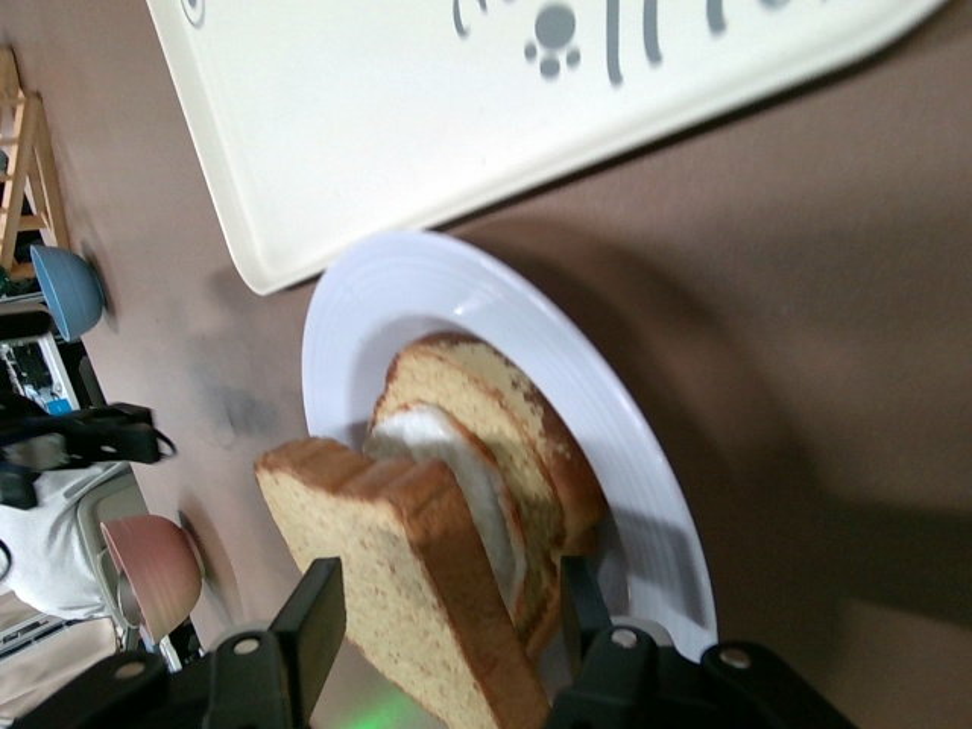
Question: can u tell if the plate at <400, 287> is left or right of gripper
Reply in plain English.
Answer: left

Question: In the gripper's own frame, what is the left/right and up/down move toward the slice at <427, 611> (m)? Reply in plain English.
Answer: Go 0.008 metres to the left and 0.015 metres down.

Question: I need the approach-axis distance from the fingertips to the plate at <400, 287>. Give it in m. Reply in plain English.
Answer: I'd say 0.058 metres.

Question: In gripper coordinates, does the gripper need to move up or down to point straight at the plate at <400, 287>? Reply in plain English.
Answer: In gripper coordinates, the vertical direction toward the plate at <400, 287> is up.

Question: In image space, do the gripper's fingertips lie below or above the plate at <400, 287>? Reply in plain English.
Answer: In the picture, the gripper's fingertips are below the plate at <400, 287>.

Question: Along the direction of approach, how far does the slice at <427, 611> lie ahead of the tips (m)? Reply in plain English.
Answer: The slice at <427, 611>: 0.010 metres.

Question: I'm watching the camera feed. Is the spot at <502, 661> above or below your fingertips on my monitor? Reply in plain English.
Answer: In the image, the spot at <502, 661> is below the fingertips.

